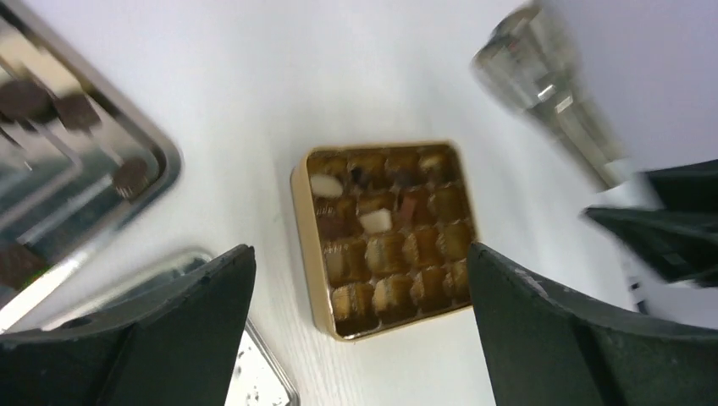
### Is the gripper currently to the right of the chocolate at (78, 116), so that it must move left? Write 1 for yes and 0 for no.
1

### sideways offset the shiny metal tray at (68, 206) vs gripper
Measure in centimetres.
left by 24.5 cm

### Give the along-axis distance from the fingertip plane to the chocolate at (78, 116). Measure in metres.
roughly 0.175 m

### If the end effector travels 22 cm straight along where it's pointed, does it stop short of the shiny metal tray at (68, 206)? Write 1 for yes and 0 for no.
0

